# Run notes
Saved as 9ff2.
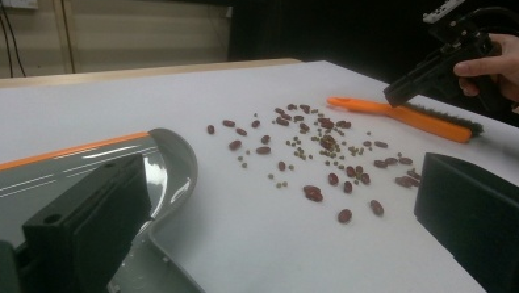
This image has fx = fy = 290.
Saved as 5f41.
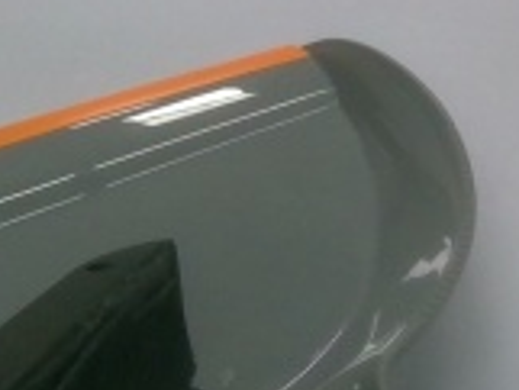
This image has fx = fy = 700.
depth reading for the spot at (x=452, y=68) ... 25.9cm
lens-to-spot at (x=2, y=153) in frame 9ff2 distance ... 22.5cm
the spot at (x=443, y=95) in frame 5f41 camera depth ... 24.8cm
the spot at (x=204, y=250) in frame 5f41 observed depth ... 19.8cm
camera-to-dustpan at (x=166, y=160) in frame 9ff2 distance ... 25.1cm
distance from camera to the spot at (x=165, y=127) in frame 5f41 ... 23.3cm
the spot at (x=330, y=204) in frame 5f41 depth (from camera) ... 20.9cm
